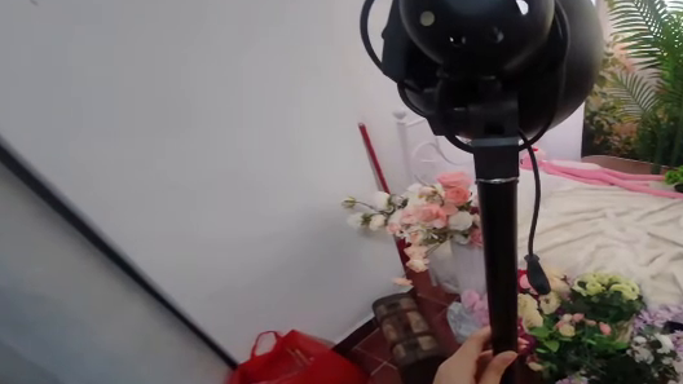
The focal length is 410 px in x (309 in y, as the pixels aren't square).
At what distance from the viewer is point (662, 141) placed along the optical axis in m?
1.783

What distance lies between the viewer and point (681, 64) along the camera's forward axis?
1551 millimetres

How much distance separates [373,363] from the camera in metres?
1.554

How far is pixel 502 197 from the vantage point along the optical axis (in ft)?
0.786

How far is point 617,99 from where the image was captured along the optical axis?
6.316 feet

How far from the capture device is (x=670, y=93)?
1.642 m

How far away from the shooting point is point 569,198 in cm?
170.1

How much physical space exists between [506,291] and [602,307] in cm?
104.1

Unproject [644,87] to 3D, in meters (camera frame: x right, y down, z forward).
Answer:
(1.389, -0.691, 1.672)

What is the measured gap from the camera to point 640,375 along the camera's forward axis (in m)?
0.889

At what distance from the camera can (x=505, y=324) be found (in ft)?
1.032

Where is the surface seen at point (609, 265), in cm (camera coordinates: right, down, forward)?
(91.1, 33.6, 122.5)

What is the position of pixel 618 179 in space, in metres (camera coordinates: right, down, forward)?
(1.332, -0.110, 1.758)
